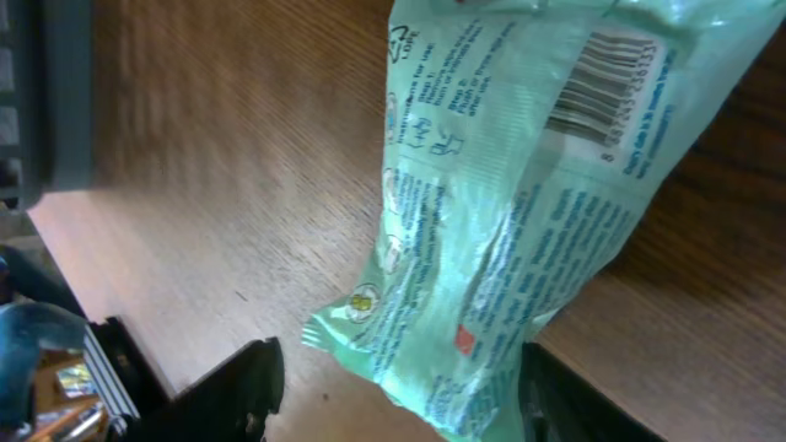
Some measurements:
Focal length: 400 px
Question: Looking at this photo, which direction (right or left) should the gripper shift to avoid the barcode?
Answer: left

Question: hey, quick one: which side does the pale green printed packet need to scoot toward to be centred horizontally in the picture?
Answer: left

Question: Retreating from the barcode: gripper down or up in the image?
Answer: down

